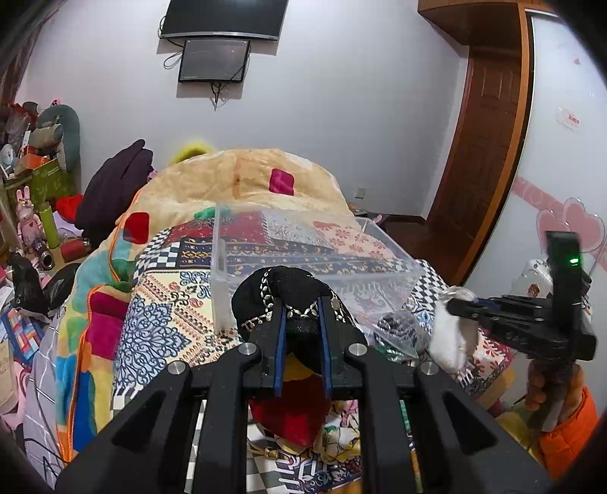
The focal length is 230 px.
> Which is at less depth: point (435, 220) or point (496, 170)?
point (496, 170)
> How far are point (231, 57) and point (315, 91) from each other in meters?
approx. 0.60 metres
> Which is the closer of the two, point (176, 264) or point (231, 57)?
point (176, 264)
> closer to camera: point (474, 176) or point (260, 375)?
point (260, 375)
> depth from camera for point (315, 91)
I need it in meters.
approx. 1.31 metres
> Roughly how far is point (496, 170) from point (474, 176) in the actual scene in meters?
approx. 0.24 metres
